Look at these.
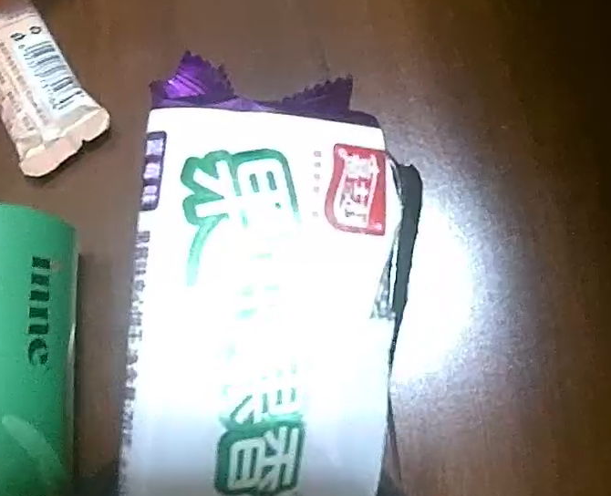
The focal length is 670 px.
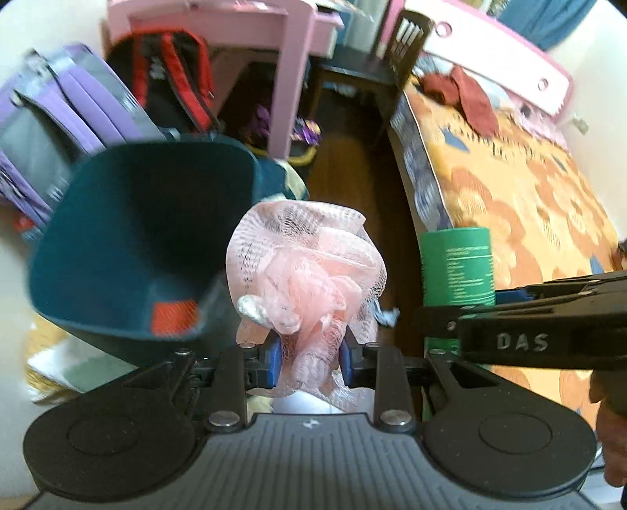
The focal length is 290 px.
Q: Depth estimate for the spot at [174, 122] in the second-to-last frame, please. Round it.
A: It's roughly 12 cm from the lens.
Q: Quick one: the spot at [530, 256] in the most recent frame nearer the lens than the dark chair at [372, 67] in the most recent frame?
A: yes
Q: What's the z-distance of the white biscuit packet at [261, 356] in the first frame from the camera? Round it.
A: Around 11 cm.
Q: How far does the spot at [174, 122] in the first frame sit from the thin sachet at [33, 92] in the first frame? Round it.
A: Just about 8 cm.
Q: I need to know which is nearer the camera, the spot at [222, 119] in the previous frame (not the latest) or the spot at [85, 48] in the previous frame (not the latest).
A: Pretty sure it's the spot at [222, 119] in the previous frame (not the latest).
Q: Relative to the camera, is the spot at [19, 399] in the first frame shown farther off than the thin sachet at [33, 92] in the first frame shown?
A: no
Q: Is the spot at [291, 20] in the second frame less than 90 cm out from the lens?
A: yes
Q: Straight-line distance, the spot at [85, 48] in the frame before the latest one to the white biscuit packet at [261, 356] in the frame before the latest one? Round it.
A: Around 13 cm, point to point.
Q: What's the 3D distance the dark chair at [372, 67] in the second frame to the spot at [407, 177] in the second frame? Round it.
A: They're about 59 cm apart.
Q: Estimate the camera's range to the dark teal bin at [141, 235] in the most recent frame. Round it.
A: 40 cm.
